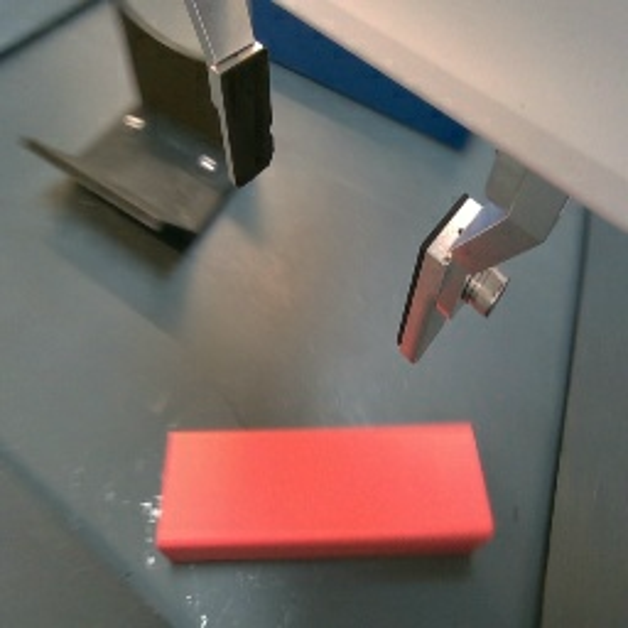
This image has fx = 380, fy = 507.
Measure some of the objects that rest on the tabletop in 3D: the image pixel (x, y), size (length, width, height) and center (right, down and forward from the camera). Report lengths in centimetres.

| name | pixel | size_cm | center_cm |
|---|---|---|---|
| red rectangular block | [418, 489] | [14.9, 4.2, 2.6] | [0.5, 6.7, 18.8] |

